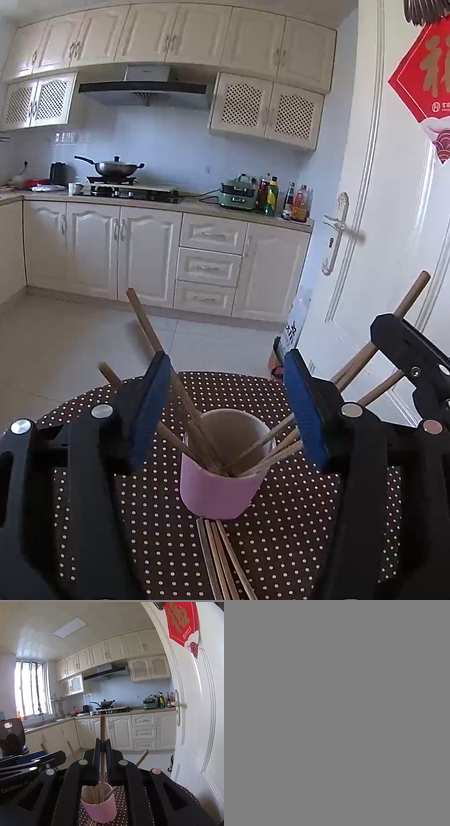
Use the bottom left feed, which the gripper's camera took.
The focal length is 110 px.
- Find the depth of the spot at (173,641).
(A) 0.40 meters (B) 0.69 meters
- A
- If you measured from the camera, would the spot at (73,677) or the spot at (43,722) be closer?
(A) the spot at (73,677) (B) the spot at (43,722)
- B
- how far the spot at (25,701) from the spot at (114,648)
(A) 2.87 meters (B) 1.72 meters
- B
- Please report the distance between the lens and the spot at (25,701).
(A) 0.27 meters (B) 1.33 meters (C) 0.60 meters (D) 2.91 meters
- B
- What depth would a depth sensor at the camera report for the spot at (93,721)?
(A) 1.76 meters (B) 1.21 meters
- A
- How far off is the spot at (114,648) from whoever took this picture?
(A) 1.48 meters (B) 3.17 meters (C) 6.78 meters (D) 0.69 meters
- A
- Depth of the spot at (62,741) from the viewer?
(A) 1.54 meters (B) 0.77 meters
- A
